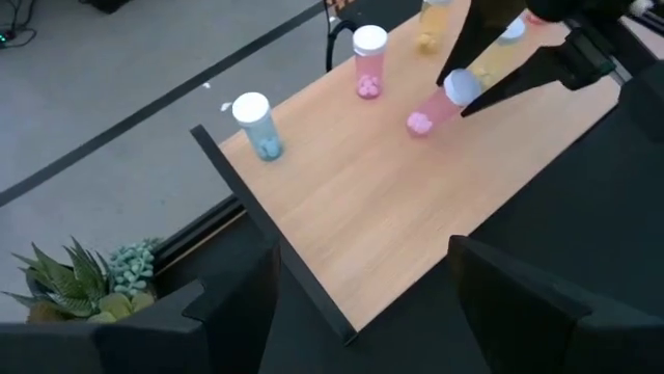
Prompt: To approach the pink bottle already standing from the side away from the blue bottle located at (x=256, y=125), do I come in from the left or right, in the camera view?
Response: right

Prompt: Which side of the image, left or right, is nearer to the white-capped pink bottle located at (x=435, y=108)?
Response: right

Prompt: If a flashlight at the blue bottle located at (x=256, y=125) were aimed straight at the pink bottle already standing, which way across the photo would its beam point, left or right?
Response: right

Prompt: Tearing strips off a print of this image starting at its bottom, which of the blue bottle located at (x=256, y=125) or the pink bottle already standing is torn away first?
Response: the blue bottle

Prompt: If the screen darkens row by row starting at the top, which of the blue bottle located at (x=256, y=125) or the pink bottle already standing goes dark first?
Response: the pink bottle already standing

